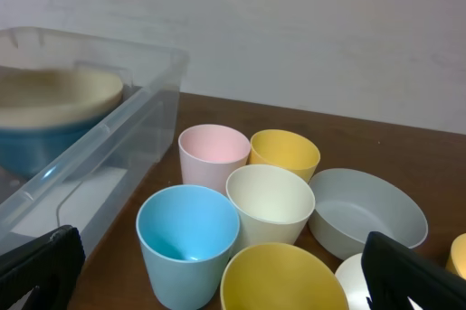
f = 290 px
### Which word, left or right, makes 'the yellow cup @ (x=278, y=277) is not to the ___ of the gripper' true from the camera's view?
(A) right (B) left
B

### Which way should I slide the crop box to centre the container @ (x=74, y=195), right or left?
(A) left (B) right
A

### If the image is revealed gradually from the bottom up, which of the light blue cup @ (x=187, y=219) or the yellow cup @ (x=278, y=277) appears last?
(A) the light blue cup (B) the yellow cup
A

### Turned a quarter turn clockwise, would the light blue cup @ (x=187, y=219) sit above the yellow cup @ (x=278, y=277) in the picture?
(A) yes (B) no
A

